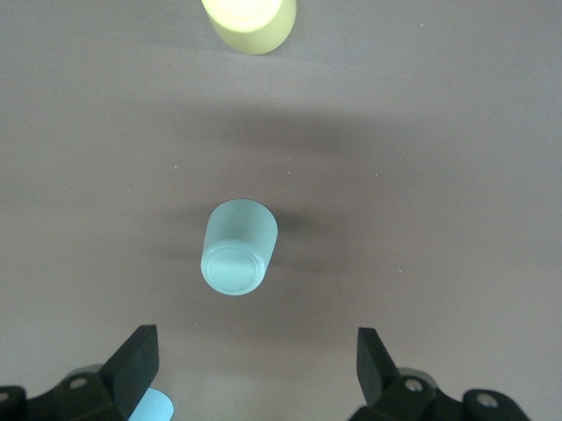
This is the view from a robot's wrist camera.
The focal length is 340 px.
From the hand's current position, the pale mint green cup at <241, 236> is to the left.
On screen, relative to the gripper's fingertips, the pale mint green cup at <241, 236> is higher.
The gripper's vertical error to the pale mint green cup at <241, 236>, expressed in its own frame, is 0.023 meters up.
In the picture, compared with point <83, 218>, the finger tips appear lower.
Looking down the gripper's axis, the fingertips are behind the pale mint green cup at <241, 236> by 0.137 meters.
